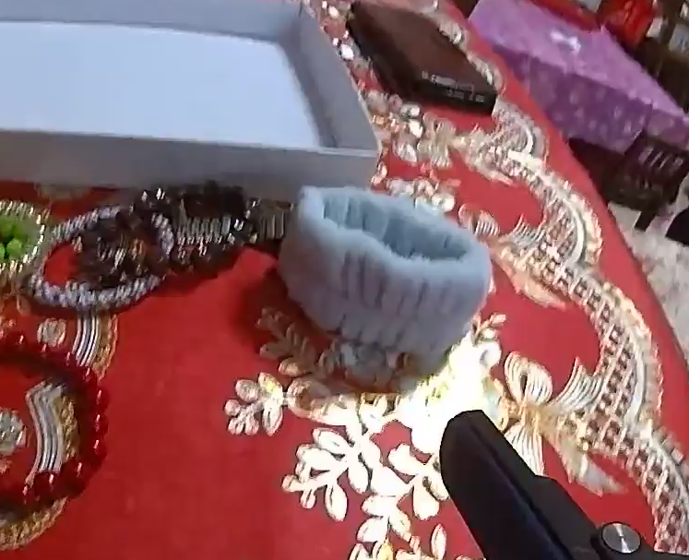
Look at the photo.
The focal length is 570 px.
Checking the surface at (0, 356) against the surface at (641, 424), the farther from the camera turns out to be the surface at (641, 424).
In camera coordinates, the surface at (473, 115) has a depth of 386 mm.
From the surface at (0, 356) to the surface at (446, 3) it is 581 mm.
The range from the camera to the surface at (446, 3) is 582 mm.
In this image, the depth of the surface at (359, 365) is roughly 215 mm.
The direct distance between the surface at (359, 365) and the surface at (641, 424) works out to 137 mm.
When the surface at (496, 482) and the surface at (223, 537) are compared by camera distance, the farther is the surface at (223, 537).
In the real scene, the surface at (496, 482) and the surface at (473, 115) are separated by 332 mm, point to point.
